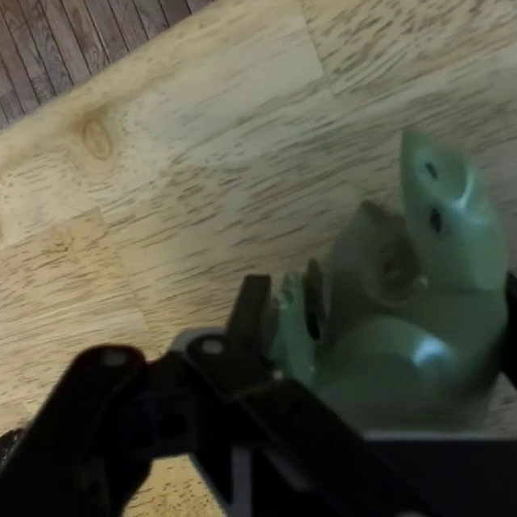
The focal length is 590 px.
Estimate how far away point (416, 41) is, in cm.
16.3
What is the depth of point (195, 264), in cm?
20.9
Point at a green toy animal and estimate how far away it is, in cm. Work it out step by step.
Pixel: (457, 315)
Edge pixels: (339, 236), (499, 362)
Size in pixels = √((499 − 339)² + (362 − 236)²) = 204 px
True size ≈ 5.0 cm
Depth = focal length × true size ÷ size in pixels = 590 × 5.0 ÷ 204 = 14.5 cm
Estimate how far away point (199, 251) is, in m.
0.207
